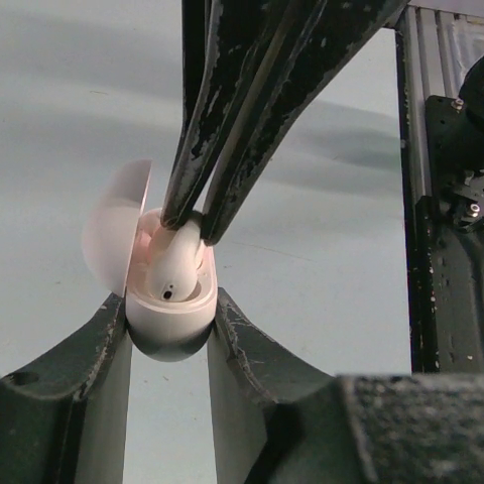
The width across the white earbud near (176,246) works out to 1.4cm.
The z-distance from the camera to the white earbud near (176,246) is 11.1cm.
